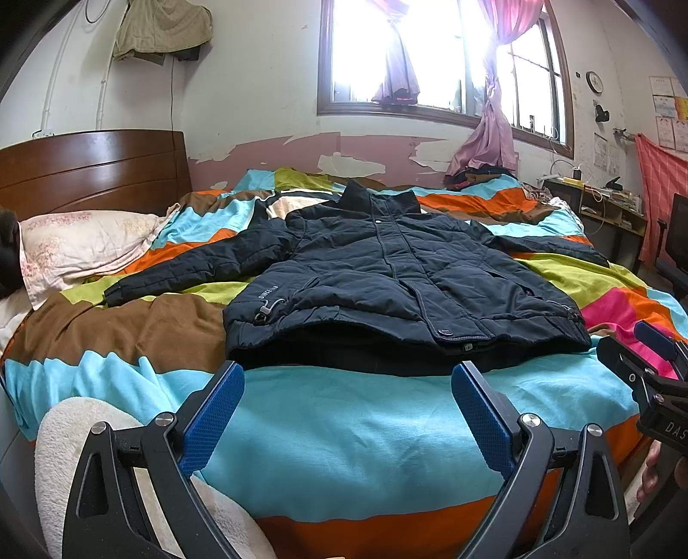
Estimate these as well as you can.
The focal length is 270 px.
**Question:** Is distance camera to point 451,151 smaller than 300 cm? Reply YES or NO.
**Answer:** YES

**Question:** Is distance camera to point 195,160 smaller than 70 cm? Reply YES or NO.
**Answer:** NO

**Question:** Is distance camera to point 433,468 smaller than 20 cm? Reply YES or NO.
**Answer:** YES

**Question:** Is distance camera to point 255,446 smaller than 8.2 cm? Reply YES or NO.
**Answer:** NO

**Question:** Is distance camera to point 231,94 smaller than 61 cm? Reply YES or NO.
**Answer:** NO

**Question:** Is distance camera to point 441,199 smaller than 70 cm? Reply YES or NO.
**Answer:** NO

